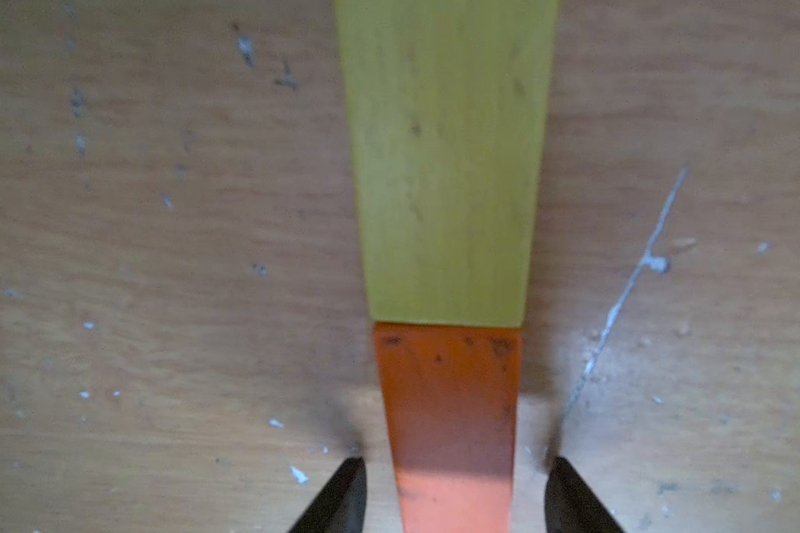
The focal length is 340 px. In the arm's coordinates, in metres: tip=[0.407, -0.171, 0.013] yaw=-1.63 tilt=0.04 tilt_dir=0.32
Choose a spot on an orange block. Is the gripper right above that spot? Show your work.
Orange block: pixel (451, 397)
Going straight down, the gripper lands at: (449, 475)
Error right in the image ≈ 0.000 m
Error up in the image ≈ 0.034 m
Image right, in the arm's axes = (cos(yaw), sin(yaw)) = (cos(-1.63), sin(-1.63)) = (-0.059, -0.998)
Image up, in the arm's axes = (-sin(yaw), cos(yaw)) = (0.998, -0.059)
Move = error right × image right + error up × image up = 0.000 × (-0.059, -0.998) + 0.034 × (0.998, -0.059) = (0.034, -0.002) m
Target = tip + move = (0.407, -0.171) + (0.034, -0.002) = (0.441, -0.173) m
Distance to move = √(0.034² + (-0.002)²) = 0.034 m
Lined up (within 0.02 m)? 0.034 ≥ 0.02, so no
